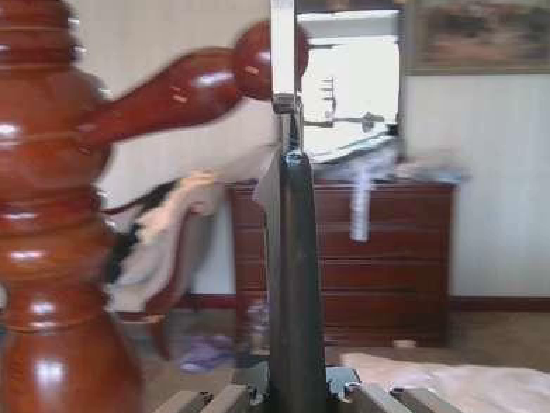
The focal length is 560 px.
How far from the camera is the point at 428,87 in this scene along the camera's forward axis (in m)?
3.20

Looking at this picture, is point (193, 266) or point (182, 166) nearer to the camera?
point (193, 266)

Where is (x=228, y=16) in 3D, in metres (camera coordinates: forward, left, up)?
(3.232, 0.265, 1.077)

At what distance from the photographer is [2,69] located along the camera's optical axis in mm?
254

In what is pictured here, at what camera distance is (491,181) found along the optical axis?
3279 millimetres

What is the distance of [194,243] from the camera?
9.404 ft

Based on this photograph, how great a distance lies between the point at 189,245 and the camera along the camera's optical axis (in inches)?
109.31

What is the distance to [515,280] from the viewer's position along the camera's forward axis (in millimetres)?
3376

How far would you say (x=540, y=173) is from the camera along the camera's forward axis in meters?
3.24

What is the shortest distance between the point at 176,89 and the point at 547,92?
3.35 meters

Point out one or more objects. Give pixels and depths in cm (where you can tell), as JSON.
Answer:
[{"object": "black clothes hanger", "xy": [287, 274]}, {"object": "wooden coat stand", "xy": [34, 231], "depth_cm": 26.8}]

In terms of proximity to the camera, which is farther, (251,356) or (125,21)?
(125,21)

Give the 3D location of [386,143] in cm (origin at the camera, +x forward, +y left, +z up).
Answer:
(289.5, -56.9, 31.7)

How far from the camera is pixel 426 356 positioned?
9.414 feet

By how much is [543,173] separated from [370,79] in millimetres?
1138

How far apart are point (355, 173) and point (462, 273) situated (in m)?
1.09

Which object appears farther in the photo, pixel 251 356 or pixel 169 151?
pixel 169 151

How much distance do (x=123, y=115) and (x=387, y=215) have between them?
270.8cm
